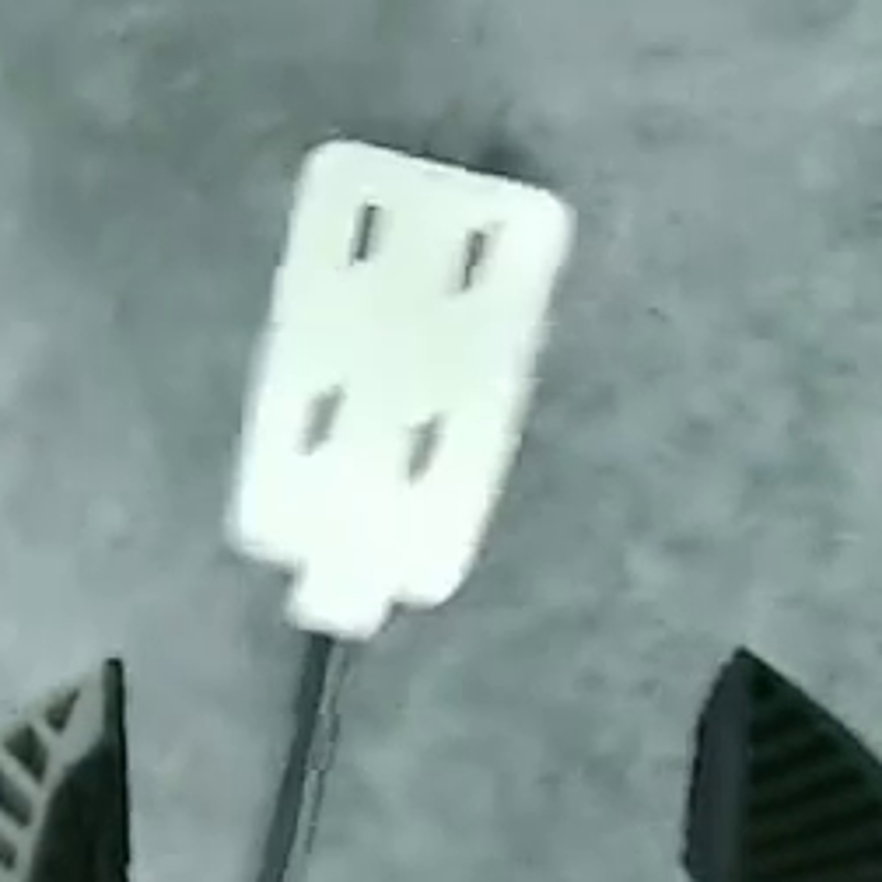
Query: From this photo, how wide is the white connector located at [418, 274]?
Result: 32 mm
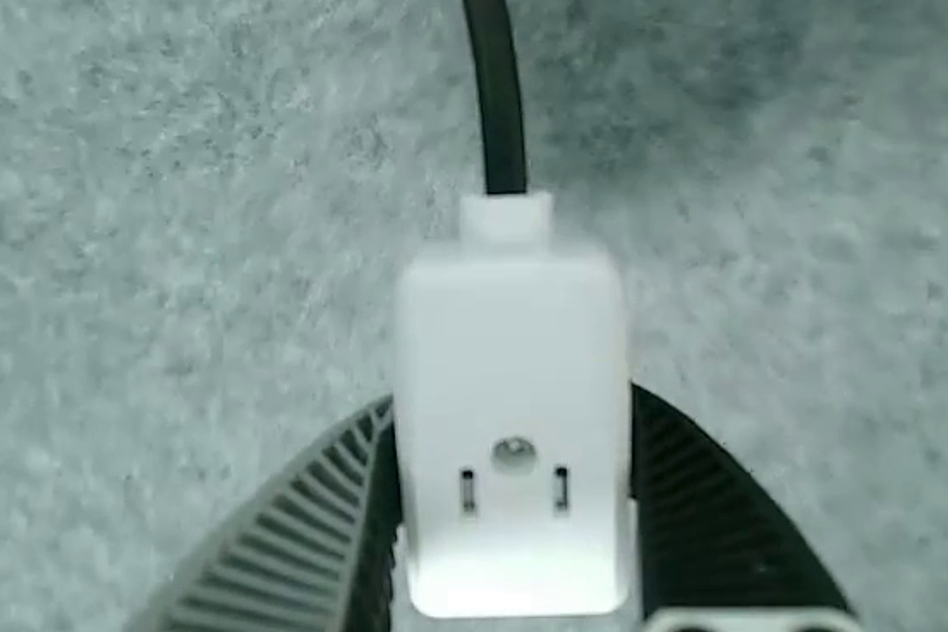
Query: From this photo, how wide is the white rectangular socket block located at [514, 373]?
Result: 31 mm
